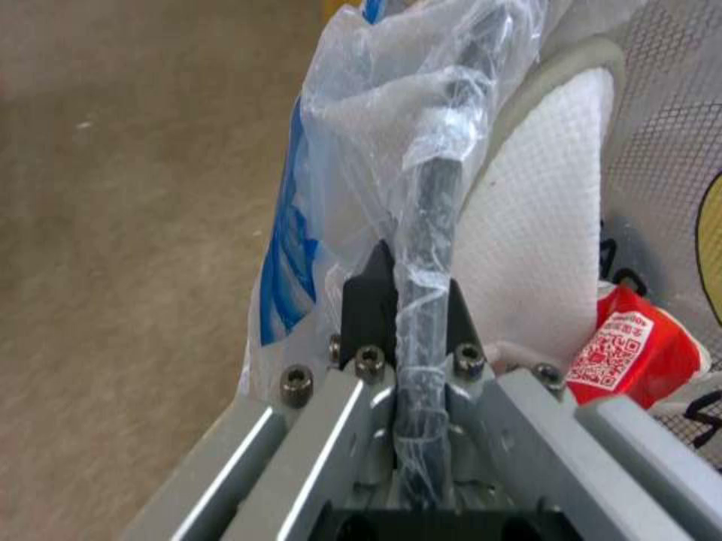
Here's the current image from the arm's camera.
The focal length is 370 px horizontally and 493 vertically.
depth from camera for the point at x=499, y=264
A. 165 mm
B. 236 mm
A. 165 mm
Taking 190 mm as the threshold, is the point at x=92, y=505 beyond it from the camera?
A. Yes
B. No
A. Yes
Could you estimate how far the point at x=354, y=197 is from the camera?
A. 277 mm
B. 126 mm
B. 126 mm
